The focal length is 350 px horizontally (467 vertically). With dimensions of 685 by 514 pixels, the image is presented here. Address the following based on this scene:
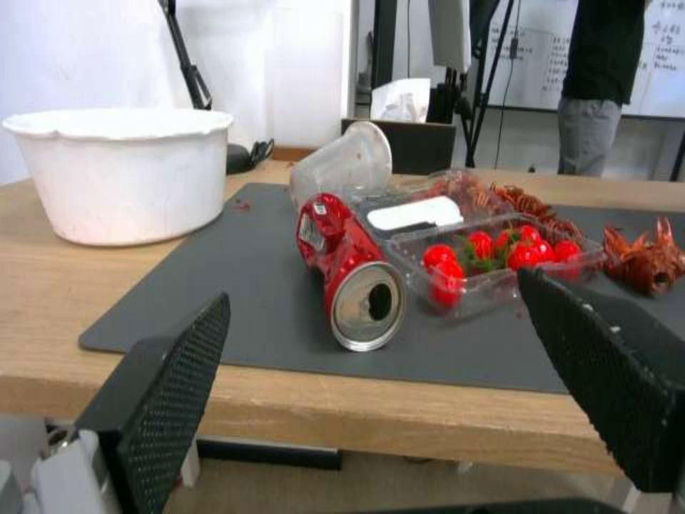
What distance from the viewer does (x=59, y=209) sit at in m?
0.35

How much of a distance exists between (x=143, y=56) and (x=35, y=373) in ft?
2.44

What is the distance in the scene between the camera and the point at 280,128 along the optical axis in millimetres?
779

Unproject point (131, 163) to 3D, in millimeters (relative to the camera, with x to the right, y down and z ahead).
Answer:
(-203, -71, 332)

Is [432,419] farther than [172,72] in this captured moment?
No

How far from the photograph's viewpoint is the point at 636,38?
149.4cm

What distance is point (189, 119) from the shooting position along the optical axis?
51.1 cm

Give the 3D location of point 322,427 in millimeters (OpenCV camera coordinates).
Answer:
(-12, 73, 204)

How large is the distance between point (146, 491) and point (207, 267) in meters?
0.28

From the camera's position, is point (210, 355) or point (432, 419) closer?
point (210, 355)

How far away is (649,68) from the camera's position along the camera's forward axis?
256.6 centimetres

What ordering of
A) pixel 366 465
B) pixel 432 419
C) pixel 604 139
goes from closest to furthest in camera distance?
pixel 432 419
pixel 366 465
pixel 604 139

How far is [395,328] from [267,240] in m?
0.20

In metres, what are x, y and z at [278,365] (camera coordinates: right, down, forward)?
(-0.042, 0.051, 0.229)

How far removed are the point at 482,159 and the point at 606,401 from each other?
301.5cm

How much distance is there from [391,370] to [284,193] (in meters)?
0.37

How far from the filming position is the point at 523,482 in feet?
3.67

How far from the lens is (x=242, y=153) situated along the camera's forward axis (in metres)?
0.68

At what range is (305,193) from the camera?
44.1 centimetres

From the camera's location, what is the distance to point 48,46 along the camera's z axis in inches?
31.14

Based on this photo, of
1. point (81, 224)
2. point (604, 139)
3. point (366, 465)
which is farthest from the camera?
point (604, 139)

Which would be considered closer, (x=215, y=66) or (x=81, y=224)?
(x=81, y=224)

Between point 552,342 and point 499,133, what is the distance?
2907 millimetres
